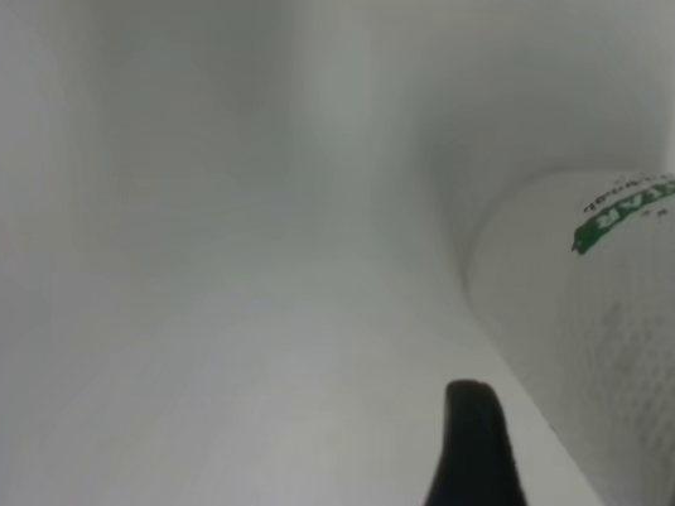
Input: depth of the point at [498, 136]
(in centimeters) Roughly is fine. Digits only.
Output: 23
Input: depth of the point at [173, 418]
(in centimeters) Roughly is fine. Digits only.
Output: 23
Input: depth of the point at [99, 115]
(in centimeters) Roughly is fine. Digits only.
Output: 20
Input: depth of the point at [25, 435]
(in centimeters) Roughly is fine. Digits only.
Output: 22
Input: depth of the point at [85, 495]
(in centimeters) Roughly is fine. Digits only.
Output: 23
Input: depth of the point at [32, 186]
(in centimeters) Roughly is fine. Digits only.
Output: 21
